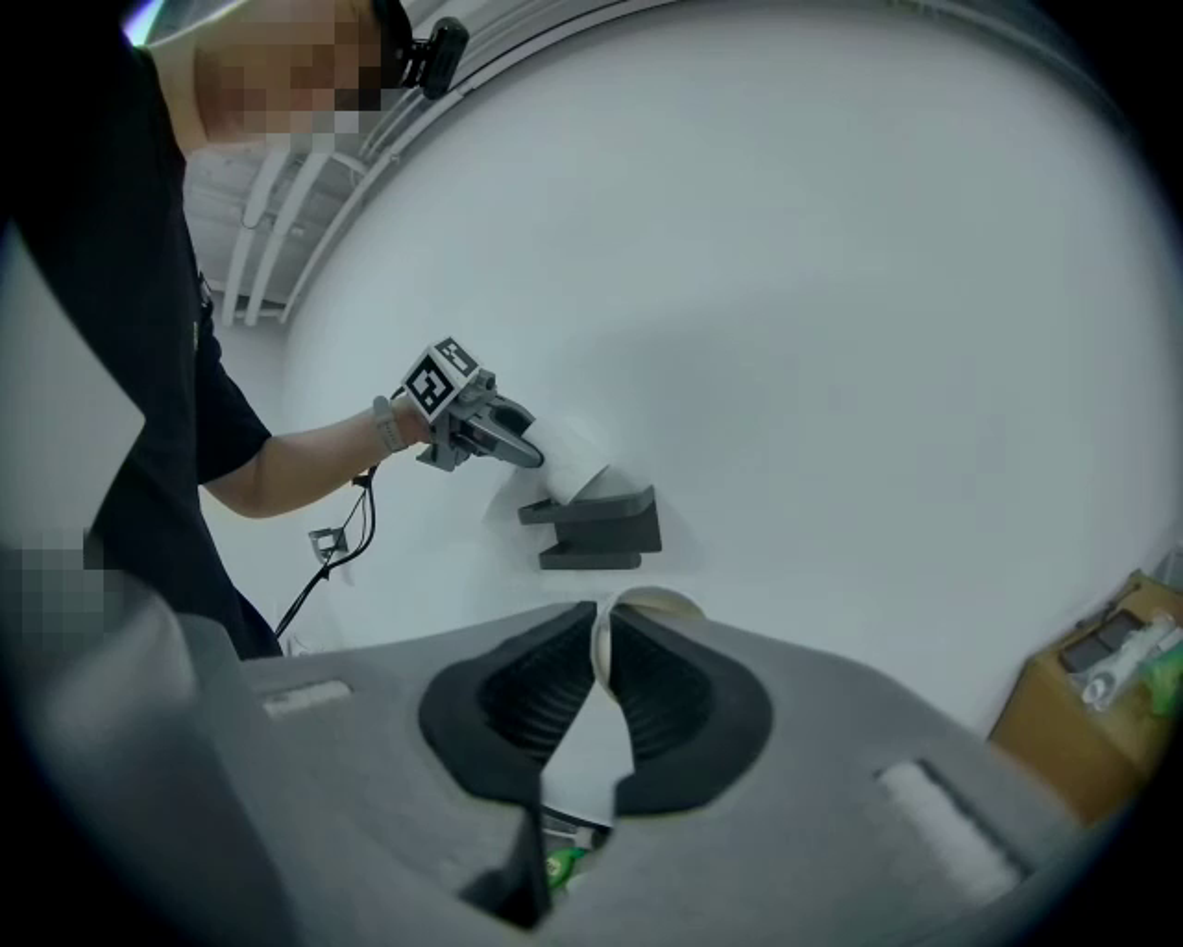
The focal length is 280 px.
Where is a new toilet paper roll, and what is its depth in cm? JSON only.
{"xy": [573, 461], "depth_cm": 33.8}
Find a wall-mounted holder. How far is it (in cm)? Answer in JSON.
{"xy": [601, 533], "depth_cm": 42.1}
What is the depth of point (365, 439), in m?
0.312
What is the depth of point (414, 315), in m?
0.594
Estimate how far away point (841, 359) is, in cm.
27.7
